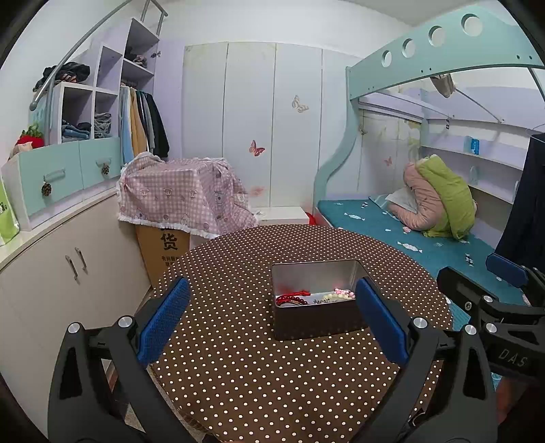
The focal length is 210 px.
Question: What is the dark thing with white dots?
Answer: It is a tabletop, or a cloth covering one.

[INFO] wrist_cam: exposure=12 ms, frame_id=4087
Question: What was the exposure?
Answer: The exposure was 12 ms.

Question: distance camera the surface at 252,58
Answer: about 132.1 cm

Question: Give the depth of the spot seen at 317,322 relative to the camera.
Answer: about 24.0 cm

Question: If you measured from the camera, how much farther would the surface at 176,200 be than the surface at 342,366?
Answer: about 77.7 cm

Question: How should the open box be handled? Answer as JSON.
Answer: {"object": "open box", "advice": "Grip it by the sides and keep it level so the contents don't spill."}

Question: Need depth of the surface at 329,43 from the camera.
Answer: about 128.5 cm

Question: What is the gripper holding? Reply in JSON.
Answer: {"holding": null}

